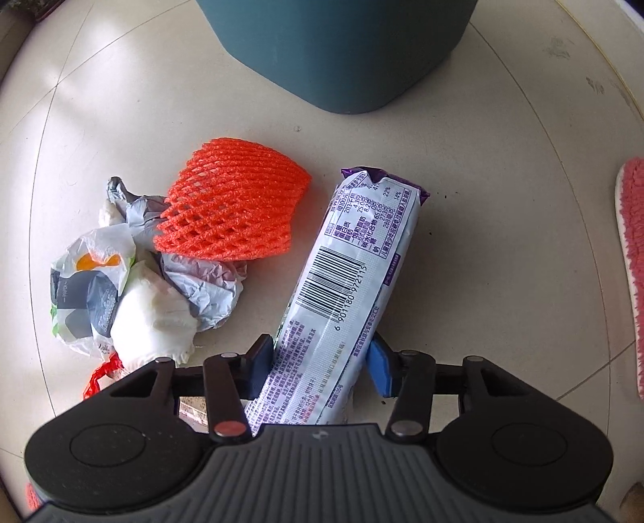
**For this image, determine the depth of the surface at column 124, row 116.**
Looks like 22.7 cm.

**distance camera the surface at column 389, row 371**
Looks like 9.8 cm.

**Give me the range from the camera to the surface at column 319, row 44.**
The camera is 13.6 cm from the surface at column 319, row 44.

**What is the distance between the camera and the surface at column 149, row 204?**
The camera is 17.8 cm from the surface at column 149, row 204.

